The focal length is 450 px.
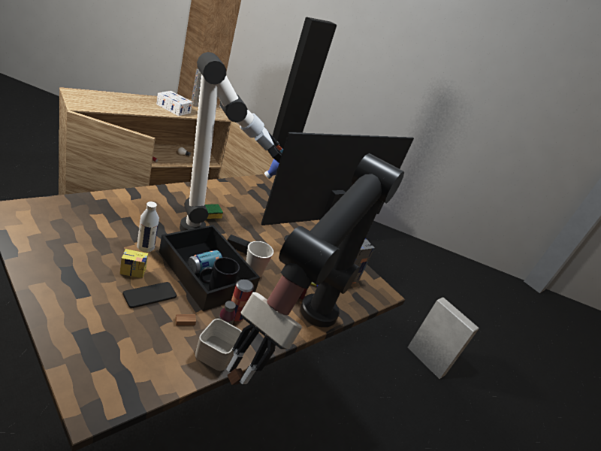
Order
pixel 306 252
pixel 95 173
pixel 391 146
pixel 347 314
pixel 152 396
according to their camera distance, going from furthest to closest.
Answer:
pixel 95 173 > pixel 391 146 > pixel 347 314 > pixel 152 396 > pixel 306 252

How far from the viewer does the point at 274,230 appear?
73.26 inches

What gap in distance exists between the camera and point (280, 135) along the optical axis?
8.948ft

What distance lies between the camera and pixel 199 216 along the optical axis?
1628 millimetres

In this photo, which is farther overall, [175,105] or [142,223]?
[175,105]

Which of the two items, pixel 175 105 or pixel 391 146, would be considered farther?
pixel 175 105

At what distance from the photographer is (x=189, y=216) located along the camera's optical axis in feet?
5.279

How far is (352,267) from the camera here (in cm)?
138.6

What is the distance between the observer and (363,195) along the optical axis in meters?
1.153

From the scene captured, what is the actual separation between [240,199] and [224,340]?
2.644ft

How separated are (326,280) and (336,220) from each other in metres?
0.360

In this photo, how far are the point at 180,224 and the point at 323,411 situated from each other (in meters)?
1.227

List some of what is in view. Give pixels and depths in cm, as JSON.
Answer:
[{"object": "can", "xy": [241, 297], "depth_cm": 133.0}, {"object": "phone", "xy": [149, 295], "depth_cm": 136.3}, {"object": "block", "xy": [185, 319], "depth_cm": 131.5}, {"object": "mug", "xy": [220, 277], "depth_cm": 141.3}]

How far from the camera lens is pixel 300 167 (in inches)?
60.03

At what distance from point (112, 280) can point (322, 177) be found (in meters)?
0.774

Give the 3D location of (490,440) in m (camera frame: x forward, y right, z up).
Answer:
(2.400, 1.010, -1.142)

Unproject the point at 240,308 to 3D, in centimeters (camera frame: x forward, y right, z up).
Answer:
(135.5, -17.9, -24.9)

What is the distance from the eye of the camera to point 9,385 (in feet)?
6.207
